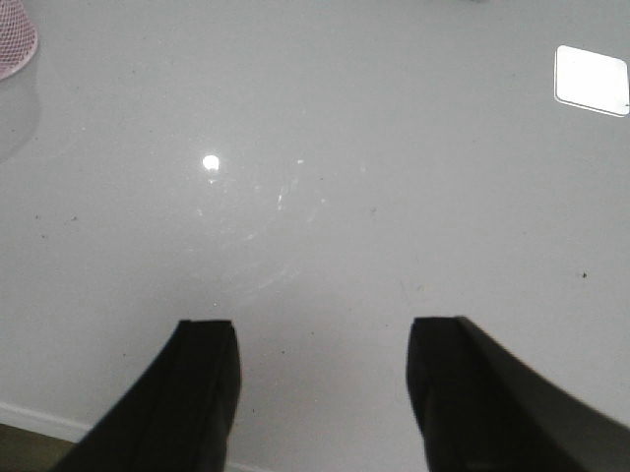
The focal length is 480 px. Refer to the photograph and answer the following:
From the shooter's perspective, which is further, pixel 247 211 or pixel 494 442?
pixel 247 211

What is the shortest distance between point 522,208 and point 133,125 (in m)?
0.29

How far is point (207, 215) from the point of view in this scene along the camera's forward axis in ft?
1.09

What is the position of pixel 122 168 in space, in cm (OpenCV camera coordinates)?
(-13.3, -3.9, 34.2)

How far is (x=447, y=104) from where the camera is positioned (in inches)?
15.53

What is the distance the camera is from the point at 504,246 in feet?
1.12

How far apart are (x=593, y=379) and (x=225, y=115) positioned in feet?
1.01

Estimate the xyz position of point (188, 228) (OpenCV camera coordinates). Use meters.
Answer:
(-0.083, 0.003, 0.326)

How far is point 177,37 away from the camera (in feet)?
1.31

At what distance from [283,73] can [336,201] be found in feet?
0.40

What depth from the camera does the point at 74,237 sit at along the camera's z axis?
0.32 m

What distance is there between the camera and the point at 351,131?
0.37 metres

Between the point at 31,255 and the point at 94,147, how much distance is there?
0.09m

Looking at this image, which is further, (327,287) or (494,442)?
(327,287)

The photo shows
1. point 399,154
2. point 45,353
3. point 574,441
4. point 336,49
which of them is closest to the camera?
point 574,441

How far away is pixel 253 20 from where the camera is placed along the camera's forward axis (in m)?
0.42

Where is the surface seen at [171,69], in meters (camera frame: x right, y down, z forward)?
(-0.111, -0.123, 0.385)

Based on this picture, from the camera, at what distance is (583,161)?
0.38 metres

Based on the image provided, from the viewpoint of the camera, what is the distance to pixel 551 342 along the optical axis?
12.34 inches

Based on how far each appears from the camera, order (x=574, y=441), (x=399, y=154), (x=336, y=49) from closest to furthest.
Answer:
(x=574, y=441), (x=399, y=154), (x=336, y=49)

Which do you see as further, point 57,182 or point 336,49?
point 336,49

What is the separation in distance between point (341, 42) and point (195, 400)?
38.2 centimetres

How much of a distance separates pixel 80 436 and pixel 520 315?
0.27 metres
